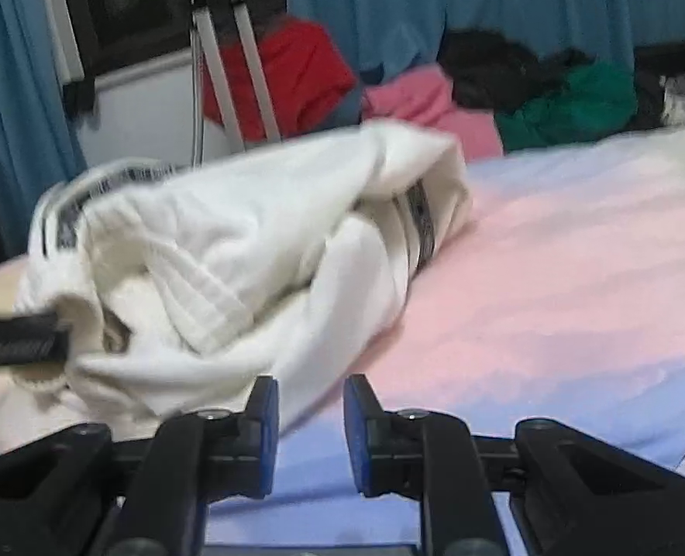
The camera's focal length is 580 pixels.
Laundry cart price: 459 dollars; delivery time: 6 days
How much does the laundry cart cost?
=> 459 dollars
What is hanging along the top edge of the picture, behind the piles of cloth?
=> Blue curtains
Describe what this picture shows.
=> A black gripper with two fingers faces a crumpled white garment on a pastel pink and blue sheet, with colorful piles of fabric and blue curtains behind.
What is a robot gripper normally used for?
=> Grasping and holding objects
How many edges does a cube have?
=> 12 edges
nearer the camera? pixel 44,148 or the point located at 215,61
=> point located at 215,61
